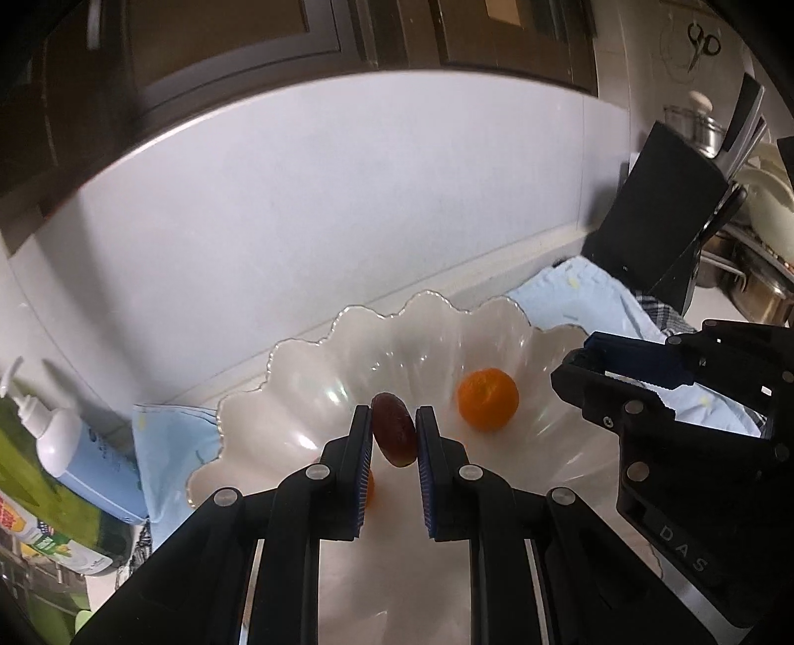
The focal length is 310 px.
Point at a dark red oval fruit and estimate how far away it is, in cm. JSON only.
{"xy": [392, 424], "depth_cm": 11.4}
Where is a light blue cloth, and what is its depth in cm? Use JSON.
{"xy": [574, 292], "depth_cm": 29.5}
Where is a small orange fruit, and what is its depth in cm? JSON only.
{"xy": [486, 393], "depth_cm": 19.9}
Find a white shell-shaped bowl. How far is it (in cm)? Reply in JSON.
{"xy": [392, 585], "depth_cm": 14.0}
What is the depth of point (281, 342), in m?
0.22
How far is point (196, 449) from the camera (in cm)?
21.7
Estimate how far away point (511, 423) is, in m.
0.21
